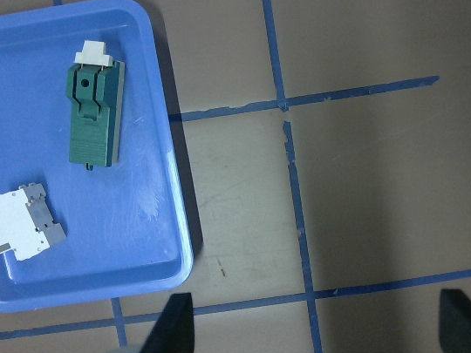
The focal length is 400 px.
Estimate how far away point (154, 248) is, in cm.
49.2
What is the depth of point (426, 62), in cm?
47.2
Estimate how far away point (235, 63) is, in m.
0.472
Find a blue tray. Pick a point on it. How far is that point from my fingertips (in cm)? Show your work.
Where the fingertips would meet: at (312, 299), depth ≈ 16.0 cm
Blue tray: at (126, 247), depth ≈ 49.2 cm
Ahead = object depth - fingertip depth = 49.2 - 16.0 = 33.2 cm
Right of the fingertips ≈ -20.0 cm
Down from the fingertips ≈ 5.5 cm
Straight-line distance = sqrt(ahead^2 + right^2 + down^2) = sqrt(33.2^2 + (-20.0)^2 + 5.5^2) = 39.1 cm
